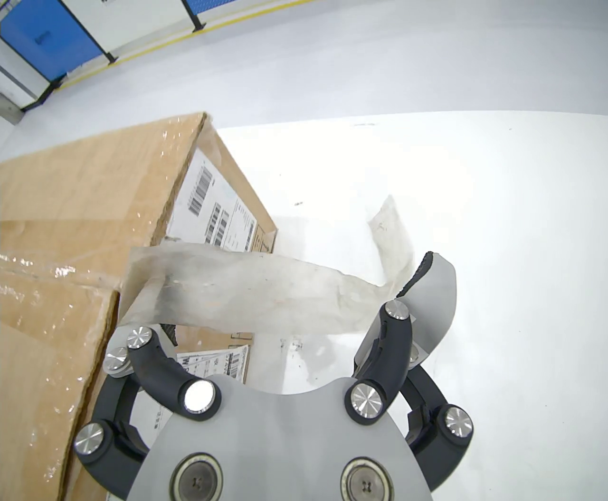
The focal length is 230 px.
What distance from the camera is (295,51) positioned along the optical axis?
61.26 inches

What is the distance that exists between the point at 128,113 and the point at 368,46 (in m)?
2.06

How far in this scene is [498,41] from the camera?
1062 millimetres

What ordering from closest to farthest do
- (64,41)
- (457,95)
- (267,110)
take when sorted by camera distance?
1. (457,95)
2. (267,110)
3. (64,41)

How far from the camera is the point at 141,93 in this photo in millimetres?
2077

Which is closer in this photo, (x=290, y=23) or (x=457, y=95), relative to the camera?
(x=457, y=95)

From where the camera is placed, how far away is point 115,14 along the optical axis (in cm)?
222.9

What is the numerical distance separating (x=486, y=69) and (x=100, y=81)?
12.071 feet

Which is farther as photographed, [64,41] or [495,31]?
[64,41]

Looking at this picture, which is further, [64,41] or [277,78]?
[64,41]

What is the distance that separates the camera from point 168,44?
2311 millimetres

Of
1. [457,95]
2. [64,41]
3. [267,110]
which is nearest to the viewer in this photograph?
[457,95]

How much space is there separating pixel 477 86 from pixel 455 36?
1.498 feet

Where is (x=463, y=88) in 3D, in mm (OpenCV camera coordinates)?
(908, -795, 1031)

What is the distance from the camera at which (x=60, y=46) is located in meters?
2.55

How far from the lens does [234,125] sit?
58.05 inches

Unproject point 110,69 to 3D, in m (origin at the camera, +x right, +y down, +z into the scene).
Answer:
(-2.066, -2.125, 2.592)

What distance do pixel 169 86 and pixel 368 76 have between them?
5.572 feet

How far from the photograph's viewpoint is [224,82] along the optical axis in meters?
1.69

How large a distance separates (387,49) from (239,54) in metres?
1.16

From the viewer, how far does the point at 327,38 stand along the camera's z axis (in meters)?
1.50

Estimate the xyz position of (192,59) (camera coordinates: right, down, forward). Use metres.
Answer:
(-0.829, -1.708, 2.002)

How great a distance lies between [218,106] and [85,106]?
1.90 m
